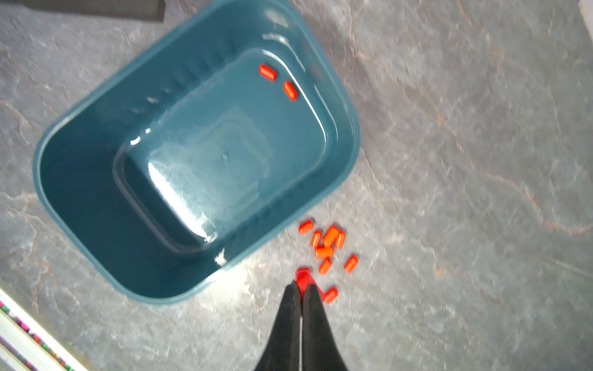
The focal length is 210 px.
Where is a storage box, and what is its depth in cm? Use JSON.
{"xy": [96, 134], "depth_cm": 18.2}
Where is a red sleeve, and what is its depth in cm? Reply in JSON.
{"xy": [303, 276], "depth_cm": 24.6}
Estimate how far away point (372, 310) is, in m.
0.27
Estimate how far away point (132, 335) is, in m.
0.25
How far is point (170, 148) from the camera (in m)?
0.22
